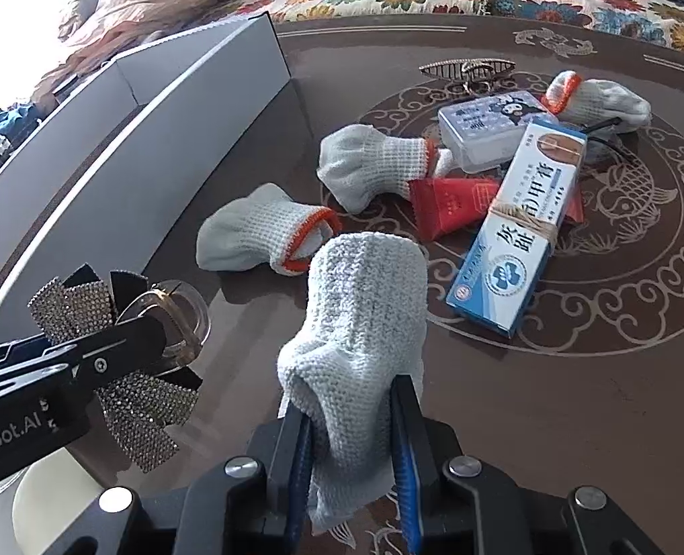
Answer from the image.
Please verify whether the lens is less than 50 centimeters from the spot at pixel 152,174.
Yes.
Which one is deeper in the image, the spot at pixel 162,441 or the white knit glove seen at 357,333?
spot at pixel 162,441
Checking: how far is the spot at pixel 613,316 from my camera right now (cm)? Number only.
21.6
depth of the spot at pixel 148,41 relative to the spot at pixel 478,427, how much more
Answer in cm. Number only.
77.0
